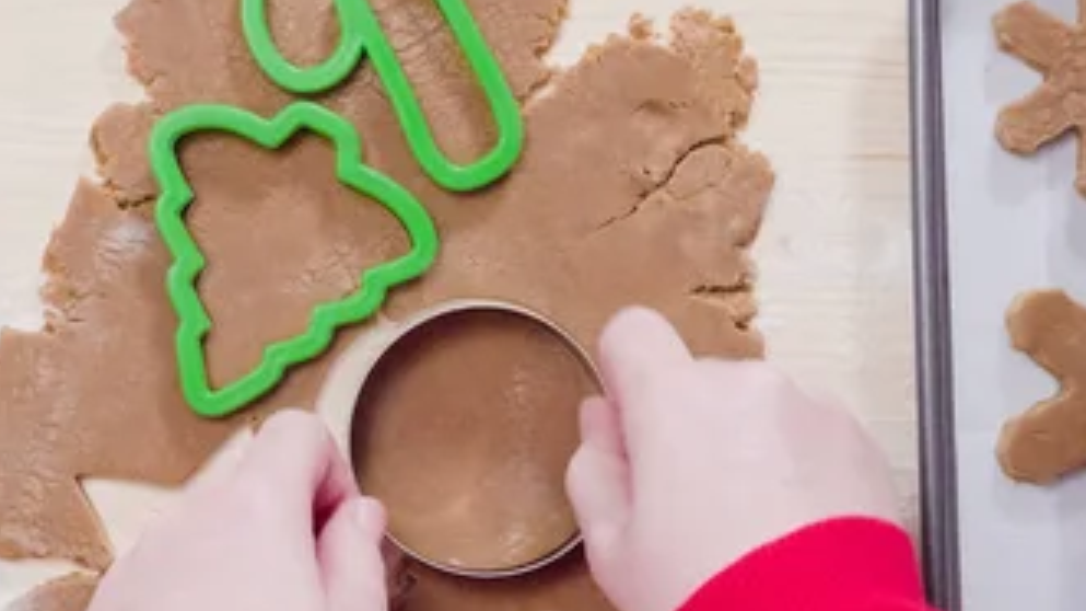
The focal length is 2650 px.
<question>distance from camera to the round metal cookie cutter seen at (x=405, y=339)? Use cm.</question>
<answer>Somewhere near 68 centimetres.</answer>
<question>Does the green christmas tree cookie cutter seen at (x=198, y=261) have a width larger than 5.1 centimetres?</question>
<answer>yes</answer>
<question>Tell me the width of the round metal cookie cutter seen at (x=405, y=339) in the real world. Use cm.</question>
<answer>Maybe 7 centimetres.</answer>
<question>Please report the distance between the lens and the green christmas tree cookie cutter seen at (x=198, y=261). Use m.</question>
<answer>About 0.69 metres from the camera.</answer>
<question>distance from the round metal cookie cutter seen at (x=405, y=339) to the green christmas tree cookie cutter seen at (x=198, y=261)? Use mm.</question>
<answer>It's about 58 millimetres.</answer>
